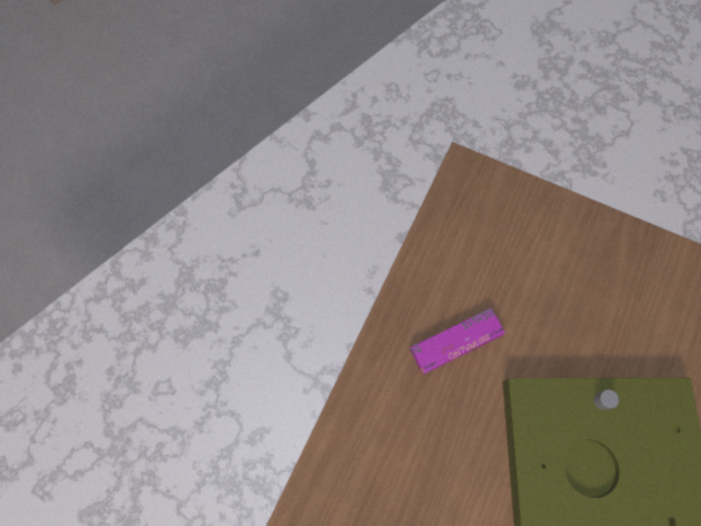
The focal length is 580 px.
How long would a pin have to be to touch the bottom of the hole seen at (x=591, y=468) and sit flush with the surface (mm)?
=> 10
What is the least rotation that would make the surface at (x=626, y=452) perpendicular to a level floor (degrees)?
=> 90
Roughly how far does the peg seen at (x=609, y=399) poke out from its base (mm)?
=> 17
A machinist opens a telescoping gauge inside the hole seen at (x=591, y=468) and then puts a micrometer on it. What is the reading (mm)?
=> 50
